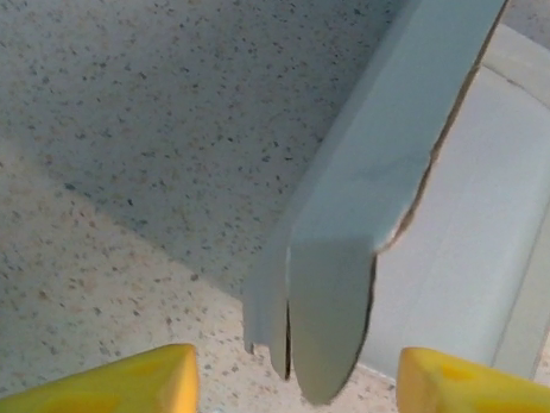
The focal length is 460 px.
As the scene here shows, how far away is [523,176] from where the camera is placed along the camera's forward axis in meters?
0.266

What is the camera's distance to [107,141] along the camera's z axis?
234 mm

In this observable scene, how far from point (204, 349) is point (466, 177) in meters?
0.170

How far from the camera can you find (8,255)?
0.215m

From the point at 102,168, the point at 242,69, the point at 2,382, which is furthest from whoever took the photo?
the point at 242,69

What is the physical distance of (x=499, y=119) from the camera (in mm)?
272

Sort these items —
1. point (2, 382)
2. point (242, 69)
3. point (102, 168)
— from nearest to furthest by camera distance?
1. point (2, 382)
2. point (102, 168)
3. point (242, 69)

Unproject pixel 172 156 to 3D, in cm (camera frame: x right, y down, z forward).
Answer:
(-5.2, -2.5, 23.7)

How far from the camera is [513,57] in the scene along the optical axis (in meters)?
0.261

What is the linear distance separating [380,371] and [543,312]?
0.092m

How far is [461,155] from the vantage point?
0.263 meters

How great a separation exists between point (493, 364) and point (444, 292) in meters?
0.044

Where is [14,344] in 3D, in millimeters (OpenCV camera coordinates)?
(-115, 61, 207)

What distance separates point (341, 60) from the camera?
0.871 feet

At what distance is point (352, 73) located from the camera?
10.41 inches

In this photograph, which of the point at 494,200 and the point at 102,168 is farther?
the point at 494,200

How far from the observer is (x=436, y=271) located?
24.4cm

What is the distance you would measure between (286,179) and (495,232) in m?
0.122

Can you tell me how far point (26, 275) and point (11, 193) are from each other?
0.131 feet

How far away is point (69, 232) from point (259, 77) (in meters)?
0.126

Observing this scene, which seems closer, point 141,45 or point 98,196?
point 98,196

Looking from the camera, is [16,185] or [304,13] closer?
[16,185]

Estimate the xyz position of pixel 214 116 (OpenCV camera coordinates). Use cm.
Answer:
(-3.2, -4.8, 24.6)
